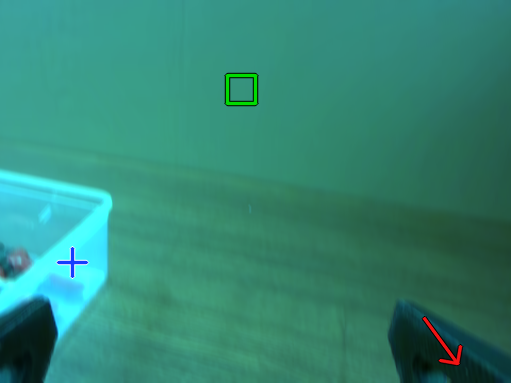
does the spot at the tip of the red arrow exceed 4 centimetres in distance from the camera Yes
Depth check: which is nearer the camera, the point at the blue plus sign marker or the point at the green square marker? The point at the blue plus sign marker
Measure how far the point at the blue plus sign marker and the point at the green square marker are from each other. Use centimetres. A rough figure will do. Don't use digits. Forty-one centimetres
